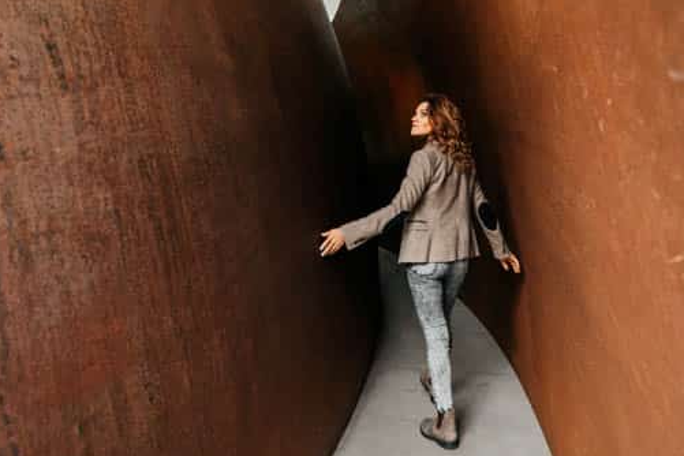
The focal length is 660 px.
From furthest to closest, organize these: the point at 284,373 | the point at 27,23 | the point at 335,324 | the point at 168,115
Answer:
the point at 335,324, the point at 284,373, the point at 168,115, the point at 27,23

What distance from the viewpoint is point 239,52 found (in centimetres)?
245

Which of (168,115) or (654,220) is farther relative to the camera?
(168,115)

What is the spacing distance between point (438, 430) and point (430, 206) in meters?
0.98

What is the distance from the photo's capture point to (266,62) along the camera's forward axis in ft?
8.82

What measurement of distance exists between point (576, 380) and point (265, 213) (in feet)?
3.89

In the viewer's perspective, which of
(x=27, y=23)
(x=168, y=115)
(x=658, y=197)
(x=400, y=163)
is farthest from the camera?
(x=400, y=163)

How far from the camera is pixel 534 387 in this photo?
2.94 meters

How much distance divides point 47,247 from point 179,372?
534 mm

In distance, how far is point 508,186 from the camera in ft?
9.04

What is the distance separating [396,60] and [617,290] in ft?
12.7

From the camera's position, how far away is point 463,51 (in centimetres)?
303

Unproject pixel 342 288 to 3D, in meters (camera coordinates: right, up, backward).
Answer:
(0.01, -0.28, -3.24)

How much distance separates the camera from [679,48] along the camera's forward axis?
895 mm

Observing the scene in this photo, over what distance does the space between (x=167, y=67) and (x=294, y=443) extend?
1.41 meters

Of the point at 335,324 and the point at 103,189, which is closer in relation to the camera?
the point at 103,189

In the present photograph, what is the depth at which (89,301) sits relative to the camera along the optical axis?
164cm

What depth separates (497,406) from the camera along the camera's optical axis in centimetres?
320

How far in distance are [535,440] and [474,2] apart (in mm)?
1860

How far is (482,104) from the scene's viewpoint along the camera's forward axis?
9.56 ft

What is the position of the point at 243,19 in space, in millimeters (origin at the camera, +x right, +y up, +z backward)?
(-380, 820, -2550)

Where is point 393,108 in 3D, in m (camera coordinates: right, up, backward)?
(0.44, 1.00, -5.38)

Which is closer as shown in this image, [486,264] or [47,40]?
[47,40]
